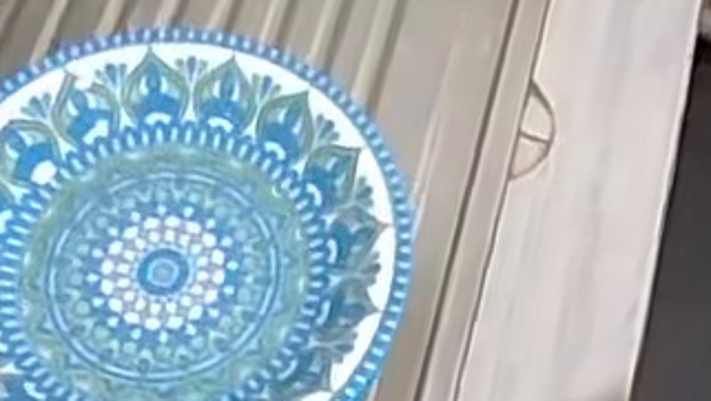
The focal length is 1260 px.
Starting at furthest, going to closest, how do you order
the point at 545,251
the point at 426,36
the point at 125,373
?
the point at 426,36 > the point at 545,251 > the point at 125,373

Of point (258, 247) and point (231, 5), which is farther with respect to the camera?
point (231, 5)

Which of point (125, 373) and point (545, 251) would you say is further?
point (545, 251)

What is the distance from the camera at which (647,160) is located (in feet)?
2.351

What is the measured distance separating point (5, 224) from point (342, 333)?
6.77 inches

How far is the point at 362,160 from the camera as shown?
1.905 ft

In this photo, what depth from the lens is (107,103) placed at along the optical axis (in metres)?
0.614

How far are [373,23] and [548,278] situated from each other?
0.700ft

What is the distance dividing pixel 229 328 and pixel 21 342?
3.75 inches

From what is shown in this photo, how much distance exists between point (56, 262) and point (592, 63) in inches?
13.31

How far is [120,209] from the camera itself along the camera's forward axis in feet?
1.977

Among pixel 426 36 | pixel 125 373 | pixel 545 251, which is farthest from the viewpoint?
pixel 426 36

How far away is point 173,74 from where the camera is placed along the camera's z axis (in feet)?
2.010

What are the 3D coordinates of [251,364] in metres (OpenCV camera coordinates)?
(-0.047, 0.073, 0.561)

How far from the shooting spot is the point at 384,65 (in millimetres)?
803

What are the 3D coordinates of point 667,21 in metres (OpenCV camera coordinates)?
(0.186, -0.107, 0.764)

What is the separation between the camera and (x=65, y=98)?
0.611 metres

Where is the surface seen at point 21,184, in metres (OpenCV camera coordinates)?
(-0.159, -0.007, 0.600)

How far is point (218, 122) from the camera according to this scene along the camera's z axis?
24.22 inches

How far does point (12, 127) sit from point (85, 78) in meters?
0.042

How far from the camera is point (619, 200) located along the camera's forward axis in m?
0.704

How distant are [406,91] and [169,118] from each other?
0.735ft

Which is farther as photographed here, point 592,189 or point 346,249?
point 592,189
